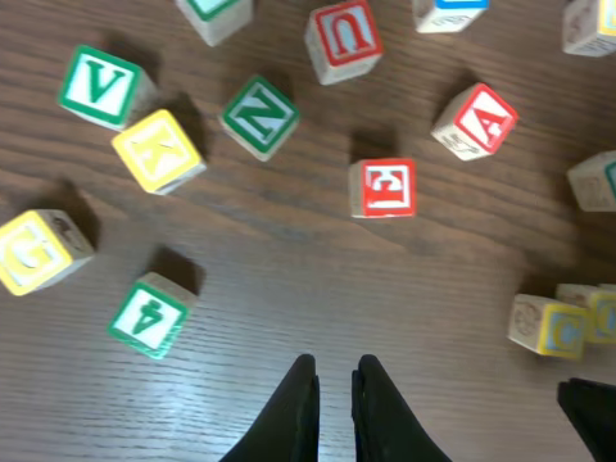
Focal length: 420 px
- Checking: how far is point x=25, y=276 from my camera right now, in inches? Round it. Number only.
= 8
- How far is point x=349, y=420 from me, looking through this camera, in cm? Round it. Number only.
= 25
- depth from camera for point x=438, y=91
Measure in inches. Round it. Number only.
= 10
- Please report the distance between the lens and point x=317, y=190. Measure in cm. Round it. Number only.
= 24
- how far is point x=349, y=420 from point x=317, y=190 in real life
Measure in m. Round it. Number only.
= 0.14
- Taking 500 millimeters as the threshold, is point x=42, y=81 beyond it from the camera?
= No
